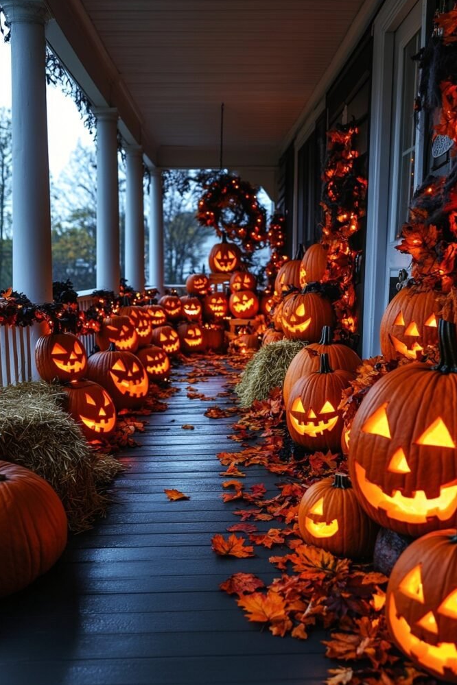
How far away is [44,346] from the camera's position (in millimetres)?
3830

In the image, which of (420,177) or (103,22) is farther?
(103,22)

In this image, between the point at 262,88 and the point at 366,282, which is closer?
the point at 366,282

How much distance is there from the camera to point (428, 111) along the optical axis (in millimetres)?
2599

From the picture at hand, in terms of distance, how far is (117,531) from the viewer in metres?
2.56

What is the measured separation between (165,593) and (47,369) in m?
2.15

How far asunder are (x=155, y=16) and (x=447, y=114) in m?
3.38

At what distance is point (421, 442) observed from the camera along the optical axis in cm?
185

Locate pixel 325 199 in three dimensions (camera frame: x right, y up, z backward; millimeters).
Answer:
(899, 1327, -5135)

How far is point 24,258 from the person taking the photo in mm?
4122

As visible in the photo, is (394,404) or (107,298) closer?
(394,404)

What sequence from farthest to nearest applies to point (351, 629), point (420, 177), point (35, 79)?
1. point (35, 79)
2. point (420, 177)
3. point (351, 629)

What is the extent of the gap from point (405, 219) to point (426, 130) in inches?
33.3

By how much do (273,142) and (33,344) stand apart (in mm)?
7428

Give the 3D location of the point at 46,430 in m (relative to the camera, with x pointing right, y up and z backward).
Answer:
(-0.89, -0.43, -2.73)

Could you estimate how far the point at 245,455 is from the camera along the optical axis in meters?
3.59

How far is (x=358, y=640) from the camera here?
5.70 ft

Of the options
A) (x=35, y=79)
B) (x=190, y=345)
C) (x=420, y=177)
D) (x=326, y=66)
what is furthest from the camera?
(x=190, y=345)

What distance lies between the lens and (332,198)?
5018mm

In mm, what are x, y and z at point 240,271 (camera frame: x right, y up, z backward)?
(202, 1201, -9344)

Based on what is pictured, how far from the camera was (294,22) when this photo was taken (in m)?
4.93

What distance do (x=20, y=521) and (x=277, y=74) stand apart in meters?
5.80

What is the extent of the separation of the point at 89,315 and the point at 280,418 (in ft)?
6.36
